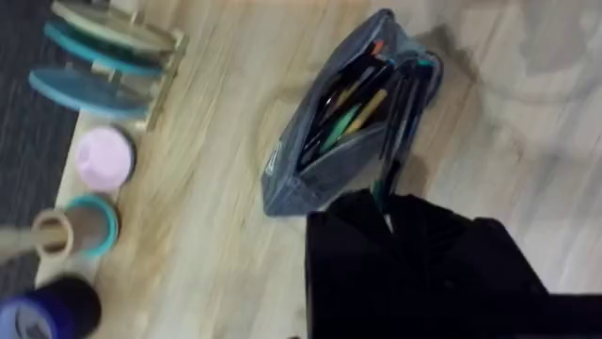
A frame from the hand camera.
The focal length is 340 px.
<question>Give the depth of point column 131, row 266 relative to the camera.
(1) 25.5 cm
(2) 46.1 cm</question>
<answer>2</answer>
<question>Is distance camera to point column 103, row 191 smaller than 70 cm?
(1) Yes
(2) No</question>
<answer>1</answer>
<question>Camera-to-point column 243, row 34 range?
(1) 41.1 cm
(2) 87.8 cm</question>
<answer>1</answer>
<question>Which one is more in the foreground, point column 107, row 265 or point column 423, row 169?
(1) point column 107, row 265
(2) point column 423, row 169</question>
<answer>2</answer>
<question>What is the direct line distance between point column 243, row 34 and point column 131, row 266?
(1) 15.8 cm
(2) 33.7 cm</question>
<answer>2</answer>
<question>What distance is point column 182, row 273 from the camera at?
(1) 44.9 cm
(2) 73.9 cm</question>
<answer>1</answer>
